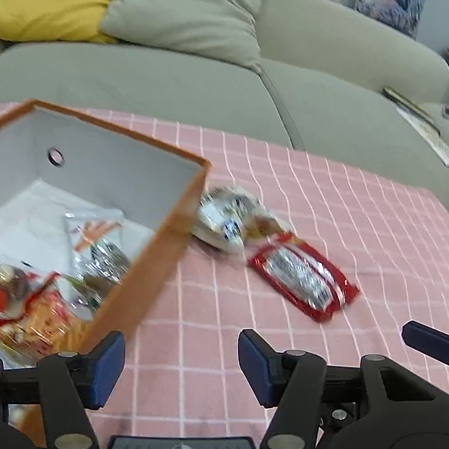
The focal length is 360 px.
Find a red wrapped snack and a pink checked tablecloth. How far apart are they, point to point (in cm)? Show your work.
Red wrapped snack: pixel (302, 279), depth ≈ 37.6 cm
Pink checked tablecloth: pixel (349, 228), depth ≈ 49.1 cm
Difference across the image ≈ 13.2 cm
Depth difference = 49.1 − 37.6 = 11.5 cm
Straight-line distance = √(difference across the image² + depth difference²) = √(13.2² + 11.5²) = 17.5 cm
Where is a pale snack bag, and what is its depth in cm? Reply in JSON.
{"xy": [230, 222], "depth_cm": 38.3}
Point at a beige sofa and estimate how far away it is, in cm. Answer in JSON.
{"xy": [160, 68], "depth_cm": 75.1}
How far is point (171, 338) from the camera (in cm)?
32.5
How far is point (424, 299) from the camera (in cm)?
41.6
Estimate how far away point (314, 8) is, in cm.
101.8
